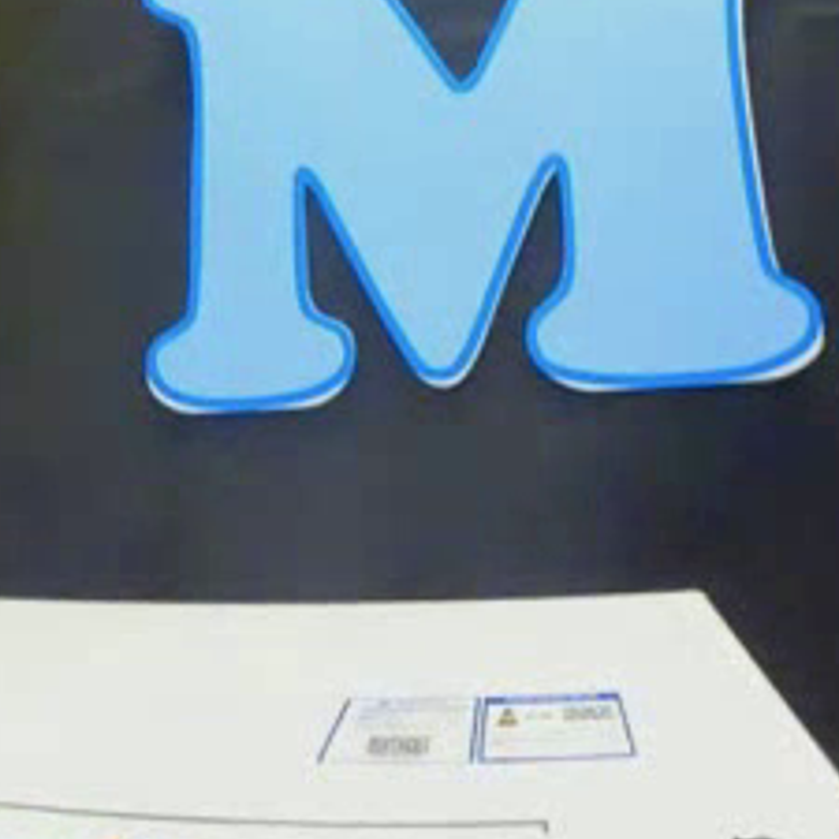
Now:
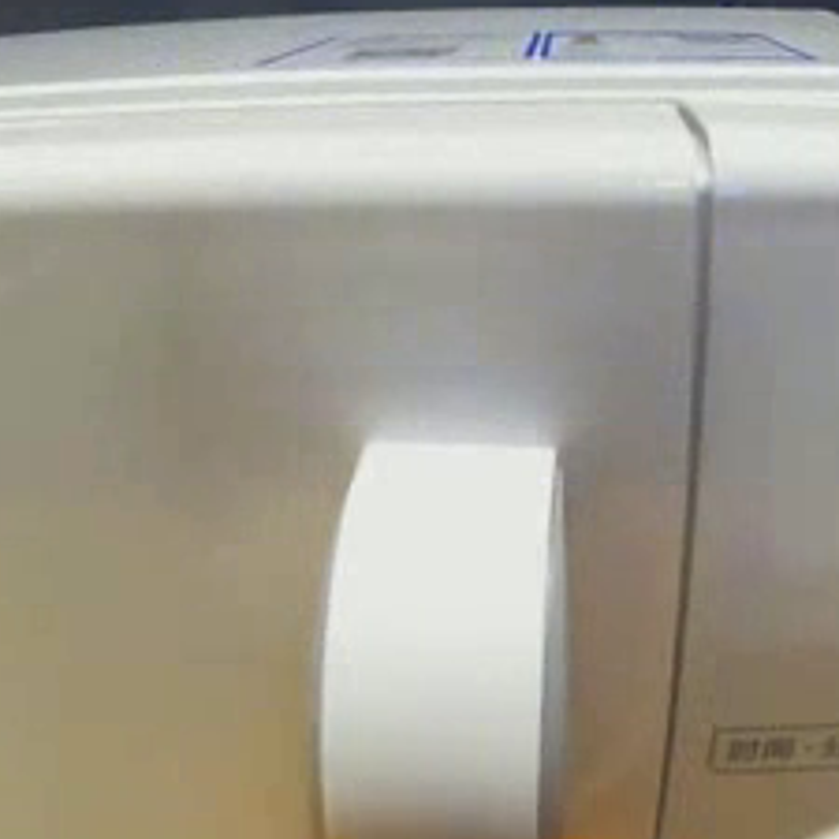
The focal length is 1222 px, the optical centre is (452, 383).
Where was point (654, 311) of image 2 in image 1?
out of view
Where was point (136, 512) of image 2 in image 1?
out of view
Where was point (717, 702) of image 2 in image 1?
out of view
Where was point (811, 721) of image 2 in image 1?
out of view
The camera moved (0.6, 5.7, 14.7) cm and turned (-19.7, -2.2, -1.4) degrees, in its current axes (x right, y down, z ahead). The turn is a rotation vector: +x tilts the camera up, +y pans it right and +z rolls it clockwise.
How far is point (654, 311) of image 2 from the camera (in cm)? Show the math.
Match in image 1: out of view, so can't triangulate
Depth by eye ≈ 10.9 cm
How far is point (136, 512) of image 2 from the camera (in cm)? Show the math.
Match in image 1: out of view, so can't triangulate
Depth by eye ≈ 12.2 cm
